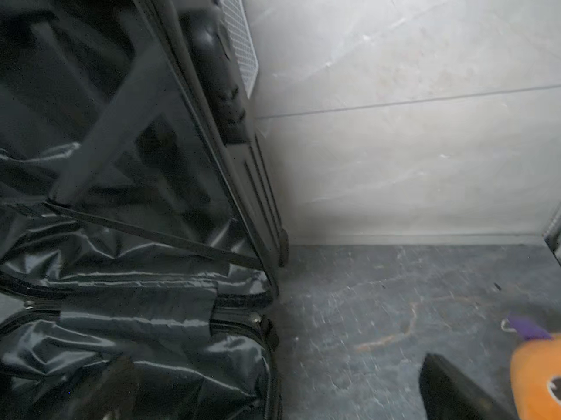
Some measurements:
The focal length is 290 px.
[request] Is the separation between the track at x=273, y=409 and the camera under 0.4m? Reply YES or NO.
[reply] YES
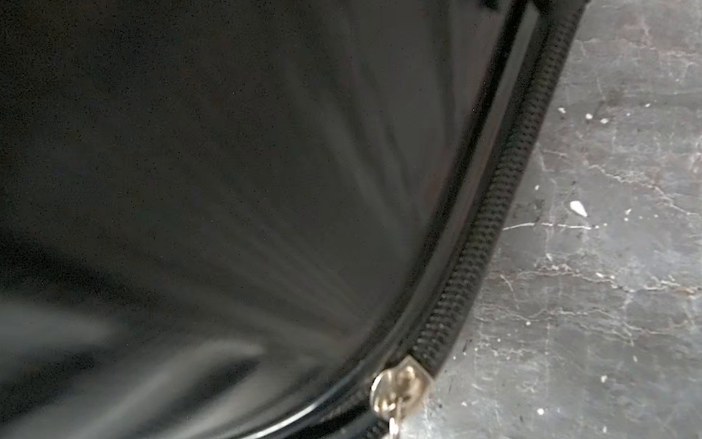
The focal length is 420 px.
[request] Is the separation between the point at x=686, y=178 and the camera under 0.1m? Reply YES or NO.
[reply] NO
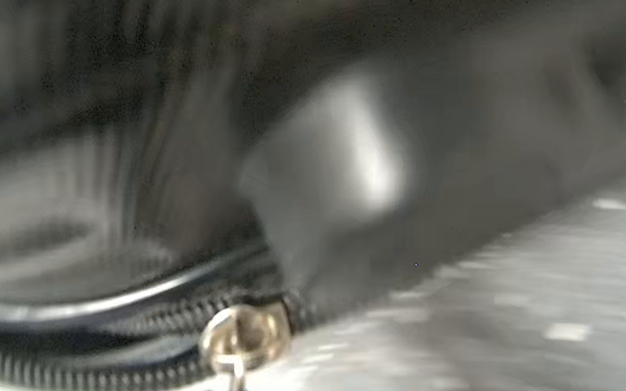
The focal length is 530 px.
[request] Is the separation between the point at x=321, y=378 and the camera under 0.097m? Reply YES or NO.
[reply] NO
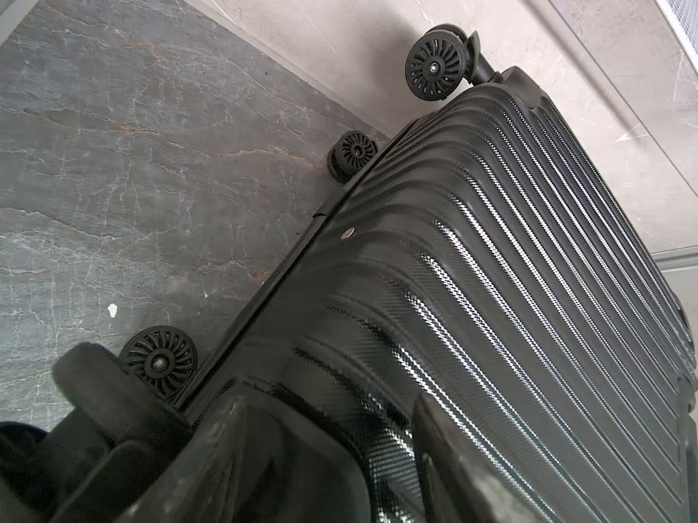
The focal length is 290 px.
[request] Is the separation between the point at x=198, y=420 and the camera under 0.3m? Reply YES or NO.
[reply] YES
